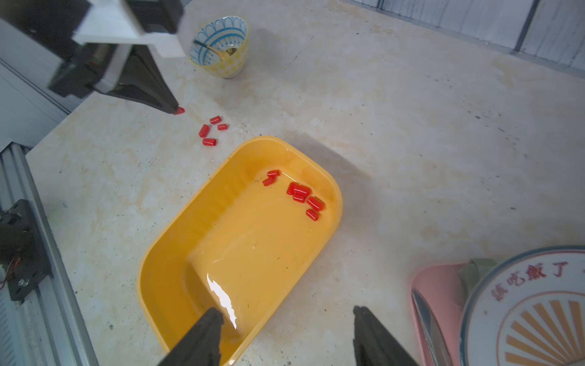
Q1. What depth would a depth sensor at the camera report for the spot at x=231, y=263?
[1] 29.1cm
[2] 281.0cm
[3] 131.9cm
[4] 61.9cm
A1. 1

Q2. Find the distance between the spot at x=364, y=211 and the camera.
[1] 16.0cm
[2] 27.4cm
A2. 2

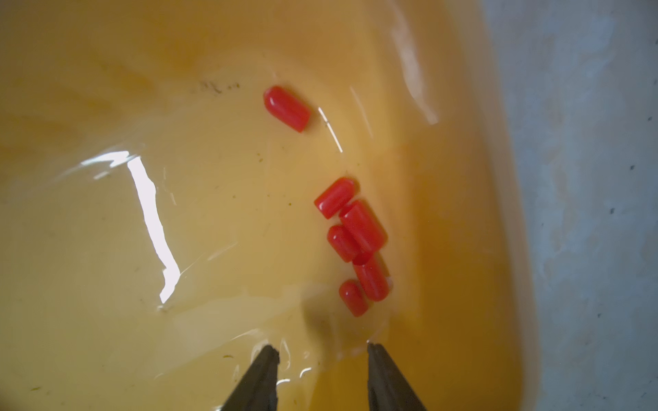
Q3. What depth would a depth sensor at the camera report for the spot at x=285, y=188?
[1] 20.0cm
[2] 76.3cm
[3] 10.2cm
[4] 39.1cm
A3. 3

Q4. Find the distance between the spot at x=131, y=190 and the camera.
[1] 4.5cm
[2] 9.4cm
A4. 2

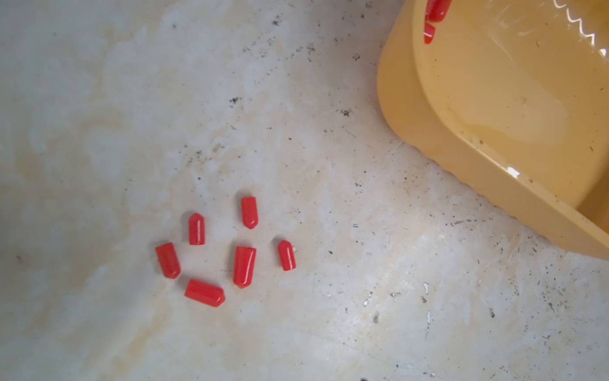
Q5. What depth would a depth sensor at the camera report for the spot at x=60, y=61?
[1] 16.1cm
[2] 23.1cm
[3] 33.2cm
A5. 1

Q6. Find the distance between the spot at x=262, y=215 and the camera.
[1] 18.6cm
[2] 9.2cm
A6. 1

